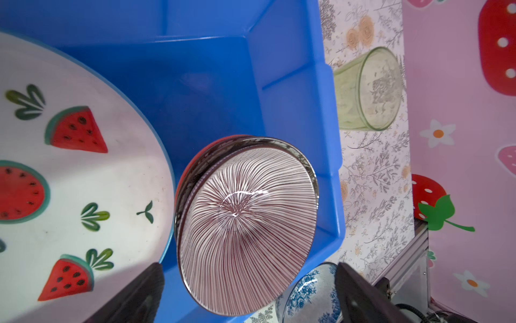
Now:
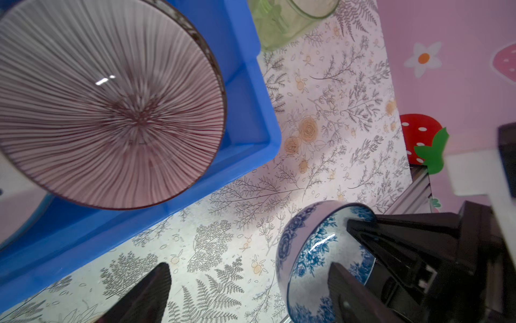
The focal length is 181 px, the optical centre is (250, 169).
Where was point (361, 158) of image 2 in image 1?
[378, 216]
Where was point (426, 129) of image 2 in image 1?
[431, 191]
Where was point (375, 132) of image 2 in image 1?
[391, 193]
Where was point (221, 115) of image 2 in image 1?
[313, 226]
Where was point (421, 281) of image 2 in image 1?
out of view
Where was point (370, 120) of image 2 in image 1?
[388, 183]
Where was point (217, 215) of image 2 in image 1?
hidden
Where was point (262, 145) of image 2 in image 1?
[328, 236]
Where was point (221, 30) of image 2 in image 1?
[311, 142]
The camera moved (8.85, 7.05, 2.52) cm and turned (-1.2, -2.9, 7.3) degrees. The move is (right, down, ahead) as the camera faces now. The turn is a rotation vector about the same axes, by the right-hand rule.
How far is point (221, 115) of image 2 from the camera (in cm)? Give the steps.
In image 1: (313, 226)
Lens distortion: small
Corrected for the turn = (313, 226) rotated by (1.2, 2.9, -7.3) degrees = (330, 214)
Parallax in x = 330 - 221 = 109 px
Pixels from centre = 330 - 250 = 80 px
Depth = (focal length * move right - pixels from centre * move ahead) / parallax = (181 * 8.85 - 80 * 2.52) / 109 = (1601.85 - 201.6) / 109 = 1400.25 / 109 = 12.8 cm
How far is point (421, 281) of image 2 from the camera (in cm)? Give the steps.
In image 1: out of view, so can't triangulate
Depth by eye ~ 15.0 cm
